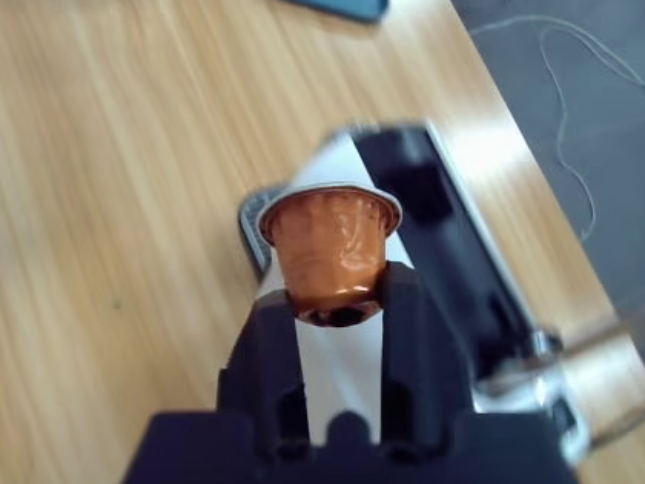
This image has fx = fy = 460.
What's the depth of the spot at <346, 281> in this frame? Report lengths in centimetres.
Approx. 11.1 cm
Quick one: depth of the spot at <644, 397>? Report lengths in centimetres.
Approx. 50.8 cm
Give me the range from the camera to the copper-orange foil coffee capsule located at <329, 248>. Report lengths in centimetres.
Approx. 11.3 cm
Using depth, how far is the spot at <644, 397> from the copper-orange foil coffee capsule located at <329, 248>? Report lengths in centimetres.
Approx. 58.0 cm
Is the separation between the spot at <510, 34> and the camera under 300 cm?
Yes
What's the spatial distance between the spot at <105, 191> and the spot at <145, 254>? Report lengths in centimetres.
Approx. 6.7 cm
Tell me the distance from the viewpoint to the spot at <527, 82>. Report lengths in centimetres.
Approx. 190.6 cm
